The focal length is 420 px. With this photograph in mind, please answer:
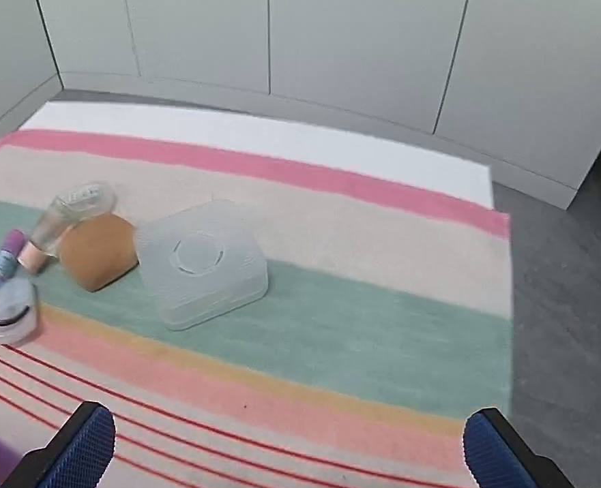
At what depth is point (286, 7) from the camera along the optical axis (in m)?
0.929

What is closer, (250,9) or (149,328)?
(149,328)

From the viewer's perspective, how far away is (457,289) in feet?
0.951

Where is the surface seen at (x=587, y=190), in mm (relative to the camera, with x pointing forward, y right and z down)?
(1103, 910, -194)

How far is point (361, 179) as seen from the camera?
0.360 m

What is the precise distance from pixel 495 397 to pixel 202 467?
187 millimetres

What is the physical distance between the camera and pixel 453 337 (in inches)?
10.44

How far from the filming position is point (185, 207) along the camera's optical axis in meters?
0.333

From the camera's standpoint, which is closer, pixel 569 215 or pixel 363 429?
pixel 363 429

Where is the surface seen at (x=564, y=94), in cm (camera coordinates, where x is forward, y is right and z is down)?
(80.8, 62.2, -37.0)

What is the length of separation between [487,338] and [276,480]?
0.168 meters

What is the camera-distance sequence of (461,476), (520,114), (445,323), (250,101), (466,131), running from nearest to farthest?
1. (461,476)
2. (445,323)
3. (520,114)
4. (466,131)
5. (250,101)

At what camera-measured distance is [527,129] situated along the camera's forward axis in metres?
0.923

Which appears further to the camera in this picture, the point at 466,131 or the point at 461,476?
the point at 466,131

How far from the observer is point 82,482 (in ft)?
0.258

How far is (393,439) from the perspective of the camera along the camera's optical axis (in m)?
0.220

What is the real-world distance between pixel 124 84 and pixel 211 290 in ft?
4.297

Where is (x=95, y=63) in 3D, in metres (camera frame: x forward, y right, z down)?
(1.252, -0.705, -0.654)

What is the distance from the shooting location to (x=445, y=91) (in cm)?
95.1

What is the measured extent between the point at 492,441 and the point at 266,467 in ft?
0.521

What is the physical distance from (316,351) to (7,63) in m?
1.484

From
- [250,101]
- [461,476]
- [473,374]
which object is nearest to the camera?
[461,476]

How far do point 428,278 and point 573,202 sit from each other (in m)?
1.060
